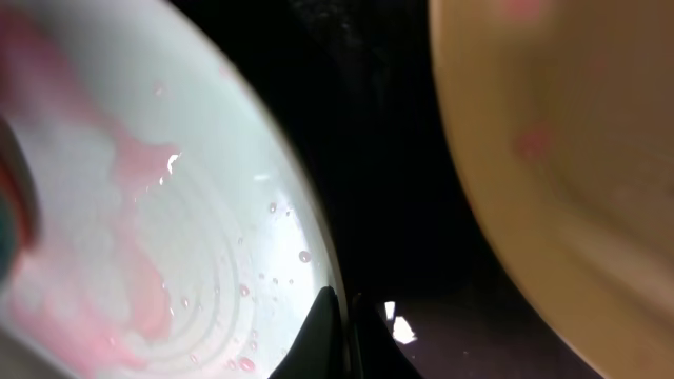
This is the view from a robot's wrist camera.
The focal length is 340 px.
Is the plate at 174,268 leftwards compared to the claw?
yes

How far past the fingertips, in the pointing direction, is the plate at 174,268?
2.0 centimetres

